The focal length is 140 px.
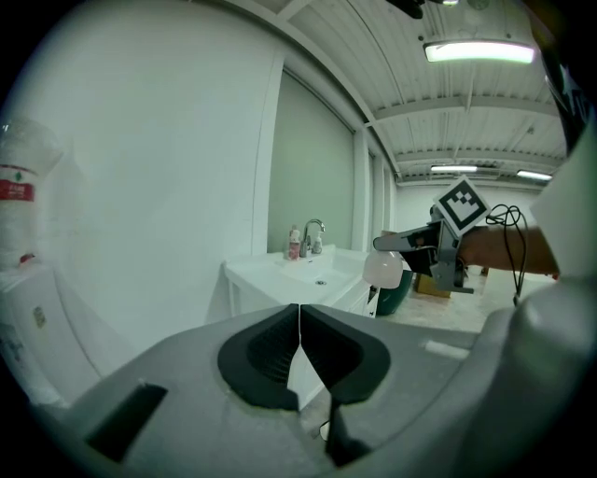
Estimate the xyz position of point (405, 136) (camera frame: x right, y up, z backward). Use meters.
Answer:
(2.173, 2.064, -2.107)

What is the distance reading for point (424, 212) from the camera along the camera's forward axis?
354.0 centimetres

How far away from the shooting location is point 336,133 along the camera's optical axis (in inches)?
60.82

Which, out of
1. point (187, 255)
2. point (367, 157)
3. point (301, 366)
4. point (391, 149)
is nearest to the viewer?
point (301, 366)

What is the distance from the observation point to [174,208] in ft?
1.519

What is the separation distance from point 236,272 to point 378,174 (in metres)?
3.224

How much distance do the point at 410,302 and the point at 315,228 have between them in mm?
1835

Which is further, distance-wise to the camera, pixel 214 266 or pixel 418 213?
pixel 418 213

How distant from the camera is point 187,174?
1.560 feet

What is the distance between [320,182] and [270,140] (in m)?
0.735

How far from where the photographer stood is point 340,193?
5.481 ft

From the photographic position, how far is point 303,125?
1.108 metres

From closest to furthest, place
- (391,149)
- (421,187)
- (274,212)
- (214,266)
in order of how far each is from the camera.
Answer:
(214,266) < (274,212) < (391,149) < (421,187)

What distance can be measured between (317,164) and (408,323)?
1.992 meters

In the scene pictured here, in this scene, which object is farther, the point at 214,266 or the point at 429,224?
the point at 214,266

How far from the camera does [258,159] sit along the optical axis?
27.62 inches

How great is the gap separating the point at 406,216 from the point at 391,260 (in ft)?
16.462

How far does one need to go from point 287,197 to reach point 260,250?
1.611 feet

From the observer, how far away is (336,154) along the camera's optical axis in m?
1.554

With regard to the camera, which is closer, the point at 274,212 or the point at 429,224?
the point at 429,224

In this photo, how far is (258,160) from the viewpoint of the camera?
2.303 ft

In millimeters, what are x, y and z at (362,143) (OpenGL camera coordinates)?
(999, 1489, -1876)

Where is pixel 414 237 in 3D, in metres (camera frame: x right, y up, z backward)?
(0.179, 0.000, -0.183)
